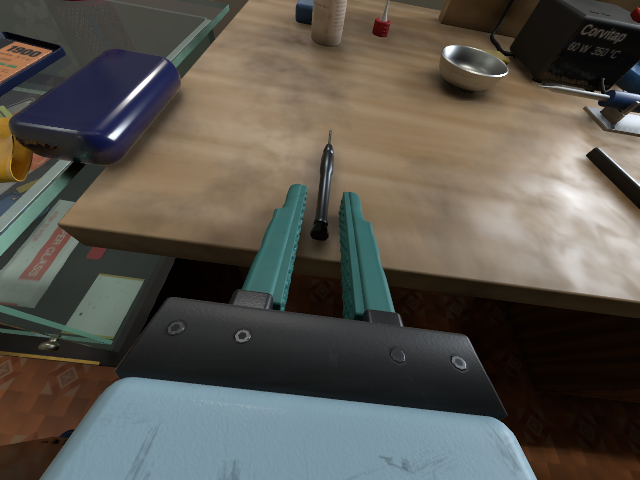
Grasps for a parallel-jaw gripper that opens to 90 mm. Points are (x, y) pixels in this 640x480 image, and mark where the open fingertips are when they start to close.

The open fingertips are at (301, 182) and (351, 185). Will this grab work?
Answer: Yes

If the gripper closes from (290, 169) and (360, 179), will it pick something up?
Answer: Yes

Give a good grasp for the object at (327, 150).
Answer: [[304, 180], [345, 186]]

